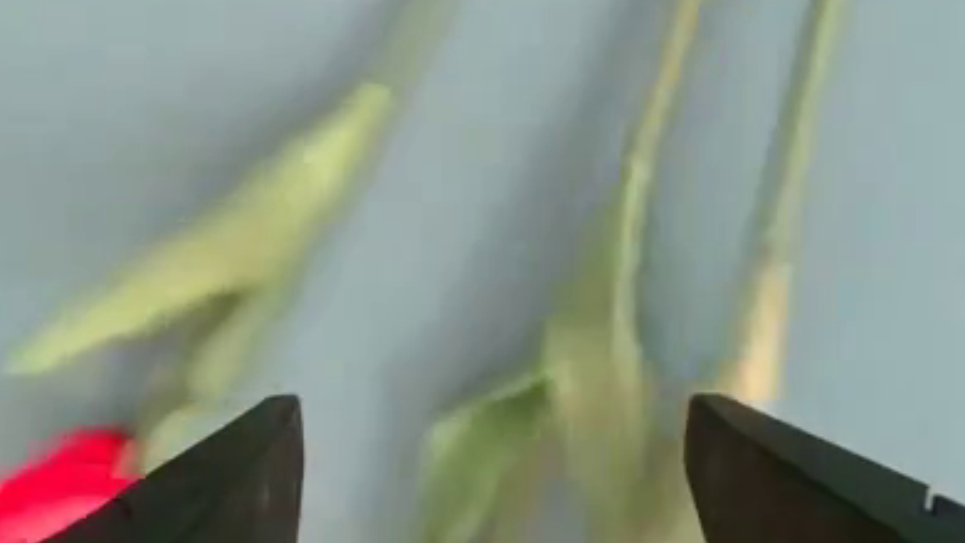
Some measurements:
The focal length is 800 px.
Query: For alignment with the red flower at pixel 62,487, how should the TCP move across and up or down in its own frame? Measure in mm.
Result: 96mm left and 49mm down.
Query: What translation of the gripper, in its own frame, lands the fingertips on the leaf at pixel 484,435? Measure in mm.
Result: 1mm left, 34mm down and 56mm forward.
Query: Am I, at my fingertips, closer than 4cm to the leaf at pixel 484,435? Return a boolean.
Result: False
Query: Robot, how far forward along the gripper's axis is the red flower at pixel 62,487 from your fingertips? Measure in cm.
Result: 5.8cm.
